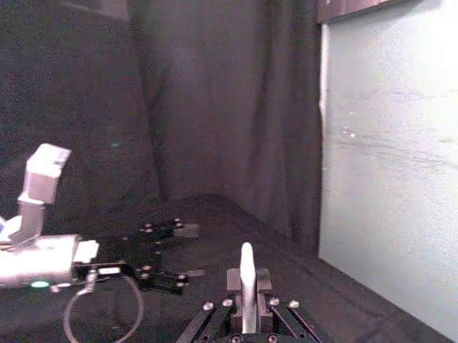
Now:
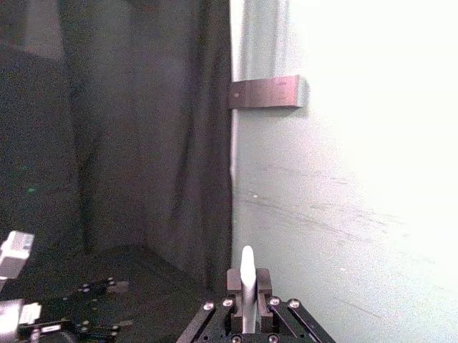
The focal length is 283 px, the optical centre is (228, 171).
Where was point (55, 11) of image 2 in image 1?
out of view
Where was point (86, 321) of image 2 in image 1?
[148, 267]
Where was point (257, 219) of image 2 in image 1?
[355, 164]
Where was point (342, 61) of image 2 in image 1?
out of view
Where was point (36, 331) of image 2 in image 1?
[92, 271]
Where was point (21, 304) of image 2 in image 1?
[76, 240]
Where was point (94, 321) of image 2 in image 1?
[157, 267]
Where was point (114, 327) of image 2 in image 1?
[181, 277]
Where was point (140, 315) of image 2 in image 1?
[216, 266]
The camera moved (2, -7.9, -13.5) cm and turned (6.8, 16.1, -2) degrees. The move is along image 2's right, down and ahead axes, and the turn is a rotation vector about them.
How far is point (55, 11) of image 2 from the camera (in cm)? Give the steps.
Same point in image 1: out of view, so can't triangulate
Depth ~ 71.3 cm
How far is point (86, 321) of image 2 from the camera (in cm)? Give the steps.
Same point in image 1: (148, 267)
Lens distortion: small
Corrected for the turn = (148, 267) rotated by (-6.8, -16.1, 2) degrees = (39, 318)
Shift in x = 39 - 86 = -47 px
Pixels from centre = 39 - 228 = -189 px
Depth = (focal length * move right - pixels from centre * move ahead) / shift = (283 * 2 - (-189) * (-13.5)) / (-47) = (566 - 2551.5) / (-47) = -1985.5 / (-47) = 42.2 cm
